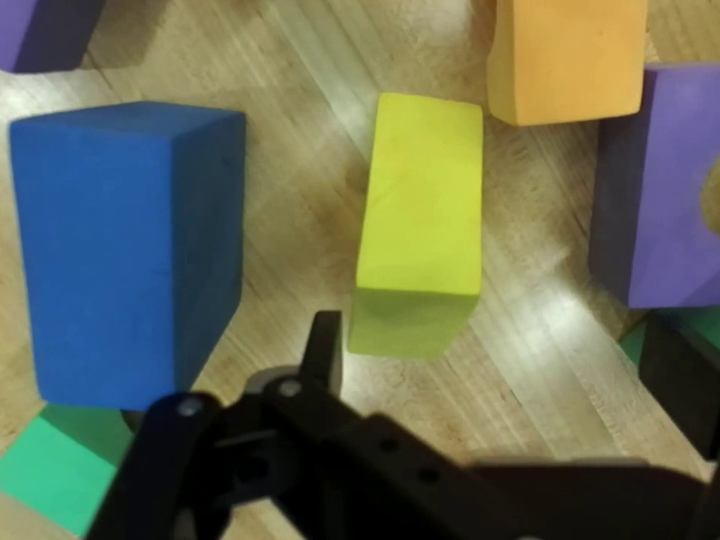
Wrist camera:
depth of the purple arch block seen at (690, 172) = 0.162 metres.
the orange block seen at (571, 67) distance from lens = 0.153 metres.
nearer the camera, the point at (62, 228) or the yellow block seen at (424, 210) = The point at (62, 228).
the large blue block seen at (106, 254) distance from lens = 0.138 metres.
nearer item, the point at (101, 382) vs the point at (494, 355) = The point at (101, 382).
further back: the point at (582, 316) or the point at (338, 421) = The point at (582, 316).
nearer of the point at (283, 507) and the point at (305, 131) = The point at (283, 507).
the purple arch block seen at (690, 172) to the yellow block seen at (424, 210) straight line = 0.082 metres.
